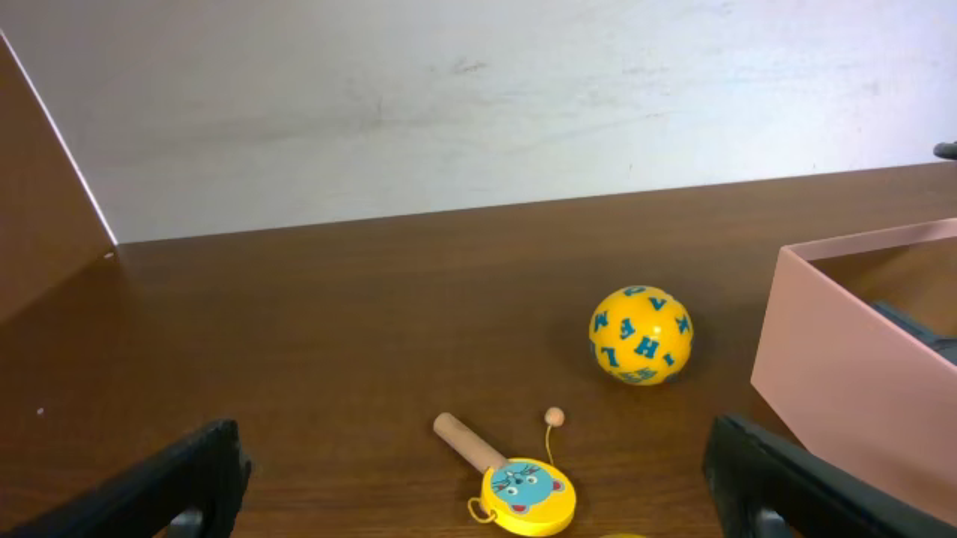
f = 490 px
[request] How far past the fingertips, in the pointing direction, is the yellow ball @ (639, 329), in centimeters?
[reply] Close to 19.5 centimeters.
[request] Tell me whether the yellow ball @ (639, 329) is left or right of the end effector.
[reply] Right.
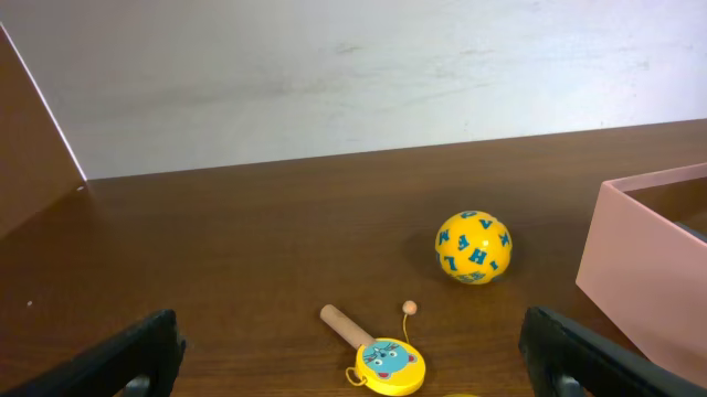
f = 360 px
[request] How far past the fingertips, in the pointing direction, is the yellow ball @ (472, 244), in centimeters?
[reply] Close to 19.4 centimeters.
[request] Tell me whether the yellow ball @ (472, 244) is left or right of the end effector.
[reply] Right.
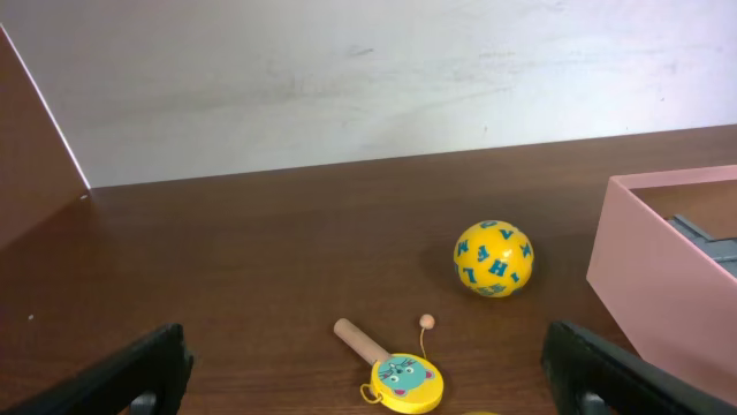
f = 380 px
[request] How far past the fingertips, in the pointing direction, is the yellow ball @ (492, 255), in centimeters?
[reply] Close to 19.4 centimeters.
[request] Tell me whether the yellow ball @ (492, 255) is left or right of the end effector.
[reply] Right.
